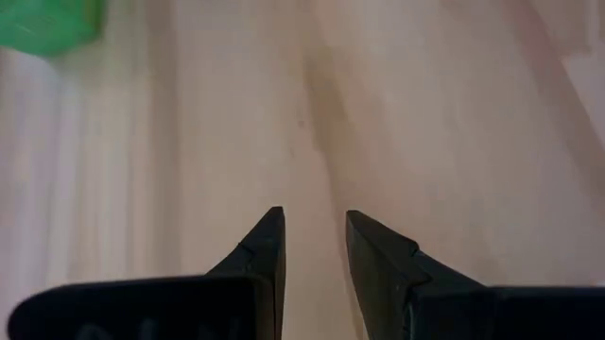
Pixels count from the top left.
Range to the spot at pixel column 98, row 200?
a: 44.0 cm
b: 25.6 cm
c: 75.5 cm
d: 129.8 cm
b
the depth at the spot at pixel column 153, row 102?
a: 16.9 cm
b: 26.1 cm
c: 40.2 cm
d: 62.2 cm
b
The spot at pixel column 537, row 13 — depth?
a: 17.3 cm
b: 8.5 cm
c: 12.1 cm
a
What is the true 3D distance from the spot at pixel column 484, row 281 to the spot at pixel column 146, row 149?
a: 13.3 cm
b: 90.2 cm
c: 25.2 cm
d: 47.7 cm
c
